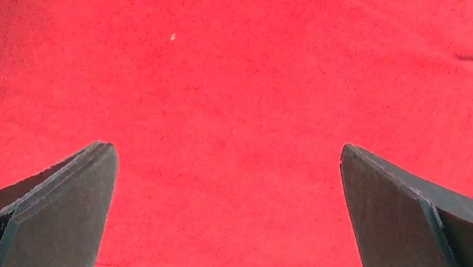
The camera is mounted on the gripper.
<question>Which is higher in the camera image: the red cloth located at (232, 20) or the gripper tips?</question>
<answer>the red cloth located at (232, 20)</answer>
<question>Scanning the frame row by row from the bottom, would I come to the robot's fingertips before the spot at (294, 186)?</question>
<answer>no</answer>
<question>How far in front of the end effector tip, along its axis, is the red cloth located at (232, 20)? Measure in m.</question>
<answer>0.180 m</answer>
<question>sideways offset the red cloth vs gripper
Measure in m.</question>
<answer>0.001 m to the right</answer>
